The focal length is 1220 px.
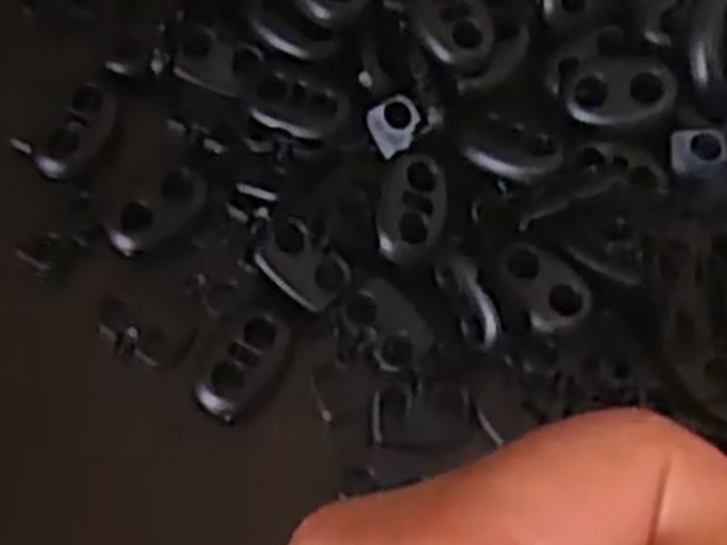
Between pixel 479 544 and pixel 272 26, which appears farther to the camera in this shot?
pixel 272 26

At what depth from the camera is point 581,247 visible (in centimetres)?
22.9

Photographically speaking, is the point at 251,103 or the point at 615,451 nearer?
the point at 615,451

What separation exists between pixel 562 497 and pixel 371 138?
10.4 centimetres

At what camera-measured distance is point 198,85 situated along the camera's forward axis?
0.236 metres

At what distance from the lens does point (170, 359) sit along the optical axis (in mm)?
225

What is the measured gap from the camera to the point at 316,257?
0.225 metres

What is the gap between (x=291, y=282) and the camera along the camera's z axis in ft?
0.735

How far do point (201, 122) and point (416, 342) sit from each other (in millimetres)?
59

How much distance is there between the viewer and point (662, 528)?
0.504 feet

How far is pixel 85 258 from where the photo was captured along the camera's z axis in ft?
0.745

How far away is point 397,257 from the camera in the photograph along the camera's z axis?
0.743ft

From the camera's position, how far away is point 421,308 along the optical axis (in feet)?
0.737

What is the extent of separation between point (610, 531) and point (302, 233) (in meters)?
0.094

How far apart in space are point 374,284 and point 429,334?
0.014 meters

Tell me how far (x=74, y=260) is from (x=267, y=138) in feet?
0.141

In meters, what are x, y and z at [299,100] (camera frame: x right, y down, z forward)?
(-0.012, -0.033, 0.234)

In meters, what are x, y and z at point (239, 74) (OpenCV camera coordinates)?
(-0.024, -0.039, 0.237)

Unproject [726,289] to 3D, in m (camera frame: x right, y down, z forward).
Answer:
(0.068, 0.003, 0.233)

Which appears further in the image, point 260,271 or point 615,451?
point 260,271
